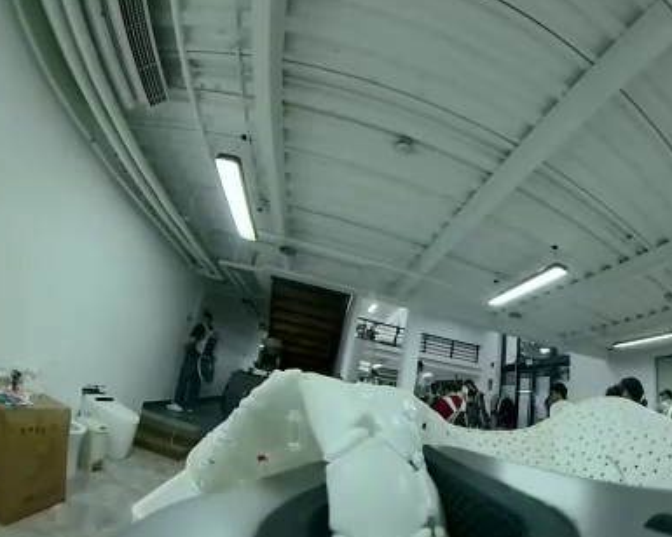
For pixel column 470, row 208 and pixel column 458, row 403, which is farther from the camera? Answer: Pixel column 458, row 403.
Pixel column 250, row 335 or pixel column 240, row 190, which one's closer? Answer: Pixel column 240, row 190.
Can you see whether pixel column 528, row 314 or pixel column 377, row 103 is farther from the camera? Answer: Pixel column 528, row 314.
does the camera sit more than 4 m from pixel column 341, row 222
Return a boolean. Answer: False
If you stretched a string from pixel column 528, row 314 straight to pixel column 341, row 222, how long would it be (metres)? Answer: 3.29 m.
